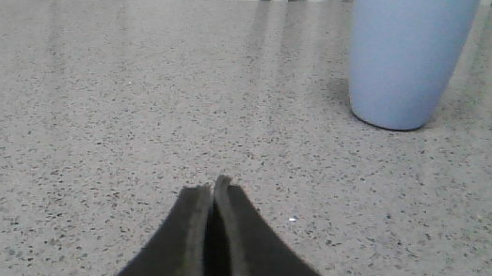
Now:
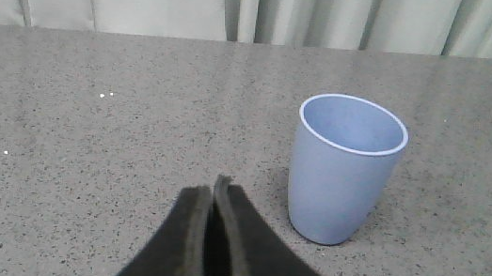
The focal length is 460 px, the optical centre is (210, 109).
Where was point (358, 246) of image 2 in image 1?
[438, 133]
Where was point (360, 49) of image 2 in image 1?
hidden
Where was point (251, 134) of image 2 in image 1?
[297, 58]
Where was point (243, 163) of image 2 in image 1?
[291, 78]
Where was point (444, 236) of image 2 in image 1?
out of view
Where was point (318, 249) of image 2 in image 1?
[391, 136]
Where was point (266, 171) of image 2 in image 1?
[318, 82]
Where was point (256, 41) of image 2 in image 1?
out of view
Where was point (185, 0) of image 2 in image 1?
out of view
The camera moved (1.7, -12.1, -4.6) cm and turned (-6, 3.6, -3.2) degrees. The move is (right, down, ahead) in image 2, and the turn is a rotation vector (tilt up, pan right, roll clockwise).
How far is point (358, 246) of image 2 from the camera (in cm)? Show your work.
Same point in image 1: (438, 133)
Lens distortion: small
Without the rotation = (438, 133) rotated by (6, -3.6, 3.2) degrees = (402, 96)
Parallax in y = 96 - 246 = -150 px
Pixels from centre = 96 - 109 = -13 px
Depth = (focal length × move down - pixels from centre × move ahead) / parallax = (460 × (-12.1) - (-13) × (-4.6)) / (-150) = (-5566 - 59.8) / (-150) = -5625.8 / (-150) = 37.5 cm
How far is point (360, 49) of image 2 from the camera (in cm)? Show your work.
Same point in image 1: hidden, so can't triangulate
Estimated depth ≈ 76.2 cm
